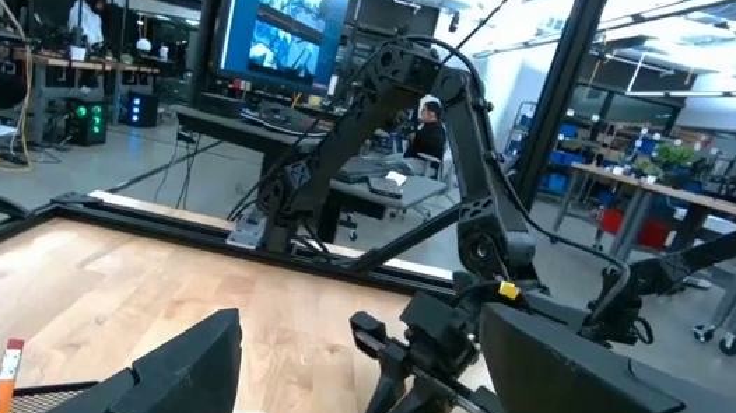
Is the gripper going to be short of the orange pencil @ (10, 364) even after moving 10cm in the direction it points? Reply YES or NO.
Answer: NO
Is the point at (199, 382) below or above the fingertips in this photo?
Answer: below
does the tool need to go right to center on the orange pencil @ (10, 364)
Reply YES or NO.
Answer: NO
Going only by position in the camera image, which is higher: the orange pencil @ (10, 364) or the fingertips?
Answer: the fingertips
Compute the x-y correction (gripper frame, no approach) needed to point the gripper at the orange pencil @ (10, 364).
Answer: 15.5cm to the left, then 7.2cm down
